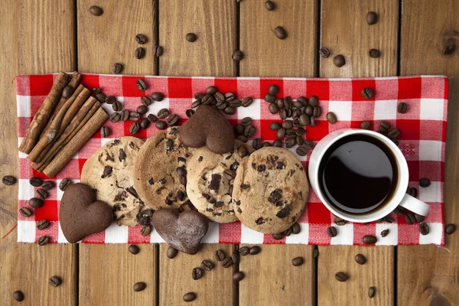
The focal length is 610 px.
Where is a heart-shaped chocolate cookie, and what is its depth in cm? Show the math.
Location: (83, 213)
Opposite edges: (73, 183), (89, 234)
Apparent size = sqrt((89 - 73)^2 + (234 - 183)^2) = 53 px
Actual size: about 4.6 cm
Depth = focal length * actual size / apparent size = 610 * 4.6 / 53 = 52.9 cm
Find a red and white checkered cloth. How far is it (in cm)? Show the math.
Location: (331, 99)
Opposite edges: (19, 154), (444, 144)
Apparent size = sqrt((444 - 19)^2 + (154 - 144)^2) = 425 px
Actual size: about 37.8 cm
Depth = focal length * actual size / apparent size = 610 * 37.8 / 425 = 54.3 cm
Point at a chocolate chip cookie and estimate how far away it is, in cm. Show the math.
Location: (115, 177)
Opposite edges: (109, 141), (124, 224)
Apparent size = sqrt((124 - 109)^2 + (224 - 141)^2) = 84 px
Actual size: about 7.3 cm
Depth = focal length * actual size / apparent size = 610 * 7.3 / 84 = 53.0 cm
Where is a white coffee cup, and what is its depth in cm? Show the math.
Location: (388, 203)
Opposite edges: (313, 151), (428, 211)
Apparent size = sqrt((428 - 313)^2 + (211 - 151)^2) = 130 px
Actual size: about 10.5 cm
Depth = focal length * actual size / apparent size = 610 * 10.5 / 130 = 49.3 cm
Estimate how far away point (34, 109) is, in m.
0.543
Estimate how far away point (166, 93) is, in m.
0.542
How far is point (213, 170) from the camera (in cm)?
52.0
